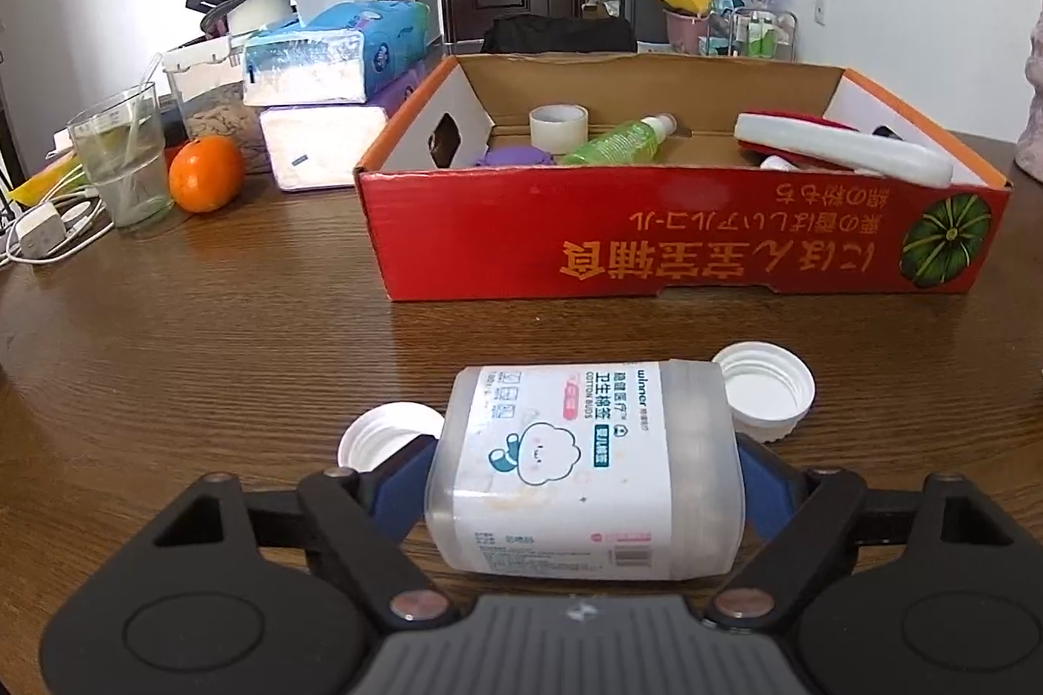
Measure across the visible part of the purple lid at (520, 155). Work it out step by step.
Actual span ≈ 4.4 cm
Opposite edges: (482, 157), (549, 154)
Span in the image = sqrt((549 - 482)^2 + (157 - 154)^2) = 67 px
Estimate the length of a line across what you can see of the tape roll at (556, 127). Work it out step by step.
Actual span ≈ 4.2 cm
Opposite edges: (530, 131), (587, 128)
Span in the image = sqrt((587 - 530)^2 + (131 - 128)^2) = 57 px
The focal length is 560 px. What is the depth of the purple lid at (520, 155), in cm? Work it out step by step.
Depth = focal length * actual span / span in the image = 560 * 4.4 / 67 = 36.8 cm
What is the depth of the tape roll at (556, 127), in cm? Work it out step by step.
Depth = focal length * actual span / span in the image = 560 * 4.2 / 57 = 41.3 cm
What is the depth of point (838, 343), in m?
0.24
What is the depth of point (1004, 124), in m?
0.78
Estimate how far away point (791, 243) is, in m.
0.24
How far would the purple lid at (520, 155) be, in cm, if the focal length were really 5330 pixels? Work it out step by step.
Depth = focal length * actual span / span in the image = 5330 * 4.4 / 67 = 350.0 cm
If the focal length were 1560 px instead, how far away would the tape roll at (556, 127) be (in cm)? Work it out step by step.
Depth = focal length * actual span / span in the image = 1560 * 4.2 / 57 = 114.9 cm
